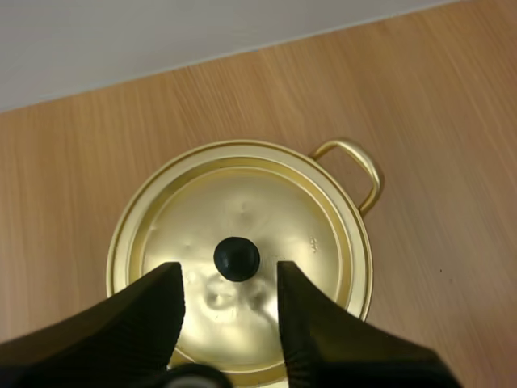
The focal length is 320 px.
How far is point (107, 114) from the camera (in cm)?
31.1
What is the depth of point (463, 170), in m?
0.29
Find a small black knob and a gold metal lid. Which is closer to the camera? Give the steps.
Small black knob: at (236, 255), depth: about 18.9 cm
Gold metal lid: at (259, 191), depth: about 22.0 cm
Depths: 18.9 < 22.0
Closer: small black knob
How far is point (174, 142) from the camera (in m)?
0.30
